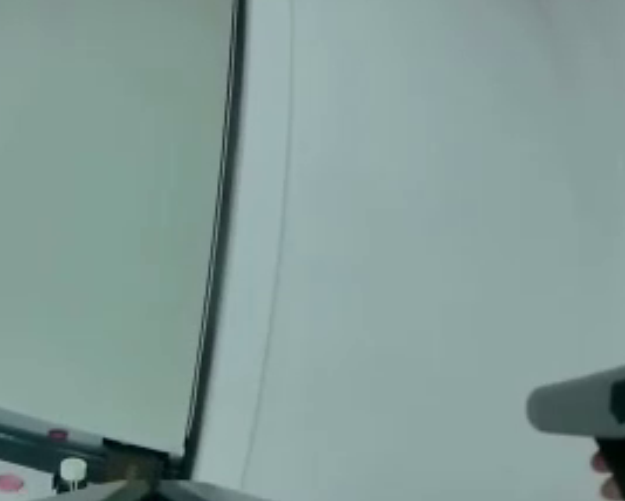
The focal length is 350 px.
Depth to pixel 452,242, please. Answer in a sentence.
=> Pixel 452,242 is at a depth of 88.8 centimeters.
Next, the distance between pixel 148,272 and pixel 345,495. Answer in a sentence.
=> Pixel 148,272 and pixel 345,495 are 71.6 centimeters apart.
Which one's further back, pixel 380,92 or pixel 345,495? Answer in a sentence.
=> Of pixel 380,92 and pixel 345,495, the one with the larger depth is pixel 380,92.
